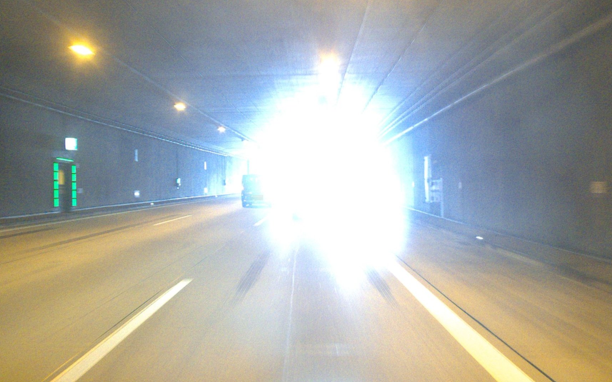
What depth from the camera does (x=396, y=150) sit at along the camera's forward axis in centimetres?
3699

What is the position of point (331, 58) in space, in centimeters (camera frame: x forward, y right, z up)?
(1735, 77, 384)

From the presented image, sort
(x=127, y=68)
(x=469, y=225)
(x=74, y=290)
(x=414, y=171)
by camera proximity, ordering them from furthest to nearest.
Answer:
(x=414, y=171) → (x=469, y=225) → (x=127, y=68) → (x=74, y=290)

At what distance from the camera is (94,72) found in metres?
18.5

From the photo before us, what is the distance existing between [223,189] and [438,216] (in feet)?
137

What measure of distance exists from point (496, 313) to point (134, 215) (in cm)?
2201

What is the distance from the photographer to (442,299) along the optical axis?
7783mm

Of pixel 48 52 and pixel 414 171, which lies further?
pixel 414 171

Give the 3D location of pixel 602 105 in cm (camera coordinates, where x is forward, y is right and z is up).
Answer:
(1032, 538, 147)

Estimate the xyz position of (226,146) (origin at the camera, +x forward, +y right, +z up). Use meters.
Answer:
(55.43, -7.66, 4.08)

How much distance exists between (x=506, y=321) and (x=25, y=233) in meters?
14.9

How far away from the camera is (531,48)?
12.9m

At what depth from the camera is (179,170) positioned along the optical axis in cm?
4566

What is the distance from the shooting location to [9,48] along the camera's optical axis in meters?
15.1

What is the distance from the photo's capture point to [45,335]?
5827 mm

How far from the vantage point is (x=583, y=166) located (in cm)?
1122

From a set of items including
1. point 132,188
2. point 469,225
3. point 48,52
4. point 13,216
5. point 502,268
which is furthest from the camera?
point 132,188

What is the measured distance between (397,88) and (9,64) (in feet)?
45.7

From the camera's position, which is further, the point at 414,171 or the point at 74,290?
the point at 414,171

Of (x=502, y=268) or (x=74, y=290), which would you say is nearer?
(x=74, y=290)

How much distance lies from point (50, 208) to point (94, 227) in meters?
5.93

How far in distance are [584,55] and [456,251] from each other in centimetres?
498

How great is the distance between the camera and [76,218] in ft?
78.4
